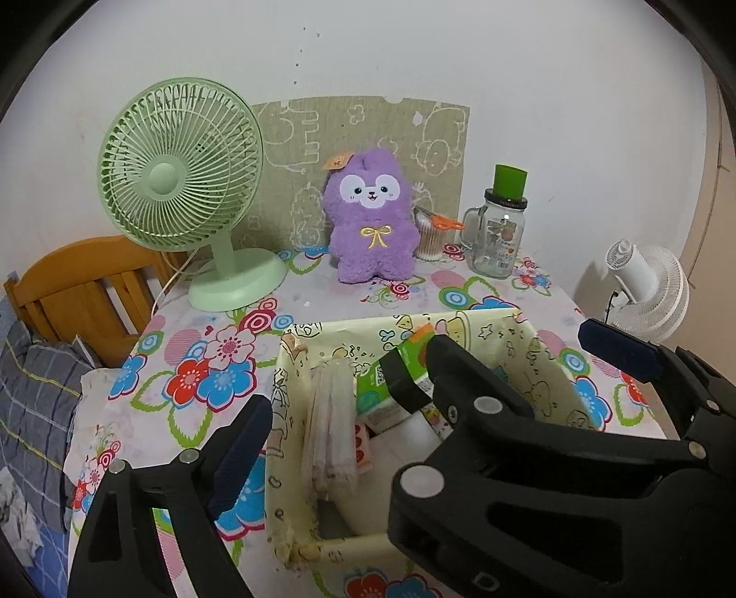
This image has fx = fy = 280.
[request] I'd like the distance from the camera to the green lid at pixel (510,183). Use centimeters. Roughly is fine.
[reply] Estimated at 35 cm.
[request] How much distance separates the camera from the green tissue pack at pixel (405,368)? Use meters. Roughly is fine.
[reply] That's 0.18 m.
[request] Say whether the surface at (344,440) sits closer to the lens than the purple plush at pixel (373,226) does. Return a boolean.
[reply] true
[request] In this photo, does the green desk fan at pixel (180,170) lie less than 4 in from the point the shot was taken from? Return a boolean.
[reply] false
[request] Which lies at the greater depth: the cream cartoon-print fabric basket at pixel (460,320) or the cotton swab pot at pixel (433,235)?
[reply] That would be the cotton swab pot.
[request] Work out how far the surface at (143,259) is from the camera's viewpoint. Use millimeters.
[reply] Maybe 435 mm.
